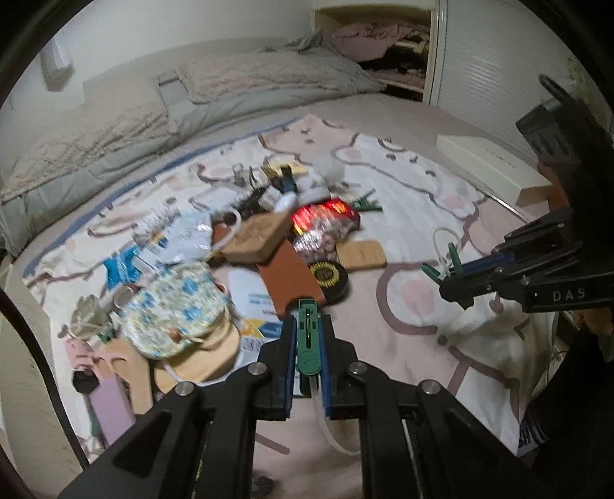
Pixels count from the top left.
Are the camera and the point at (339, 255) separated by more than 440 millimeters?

no

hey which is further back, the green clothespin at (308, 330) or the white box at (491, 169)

white box

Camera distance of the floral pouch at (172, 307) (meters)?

0.199

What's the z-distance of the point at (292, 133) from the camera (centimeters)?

54.0

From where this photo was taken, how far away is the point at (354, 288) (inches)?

9.5

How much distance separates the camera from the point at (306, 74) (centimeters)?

80.6

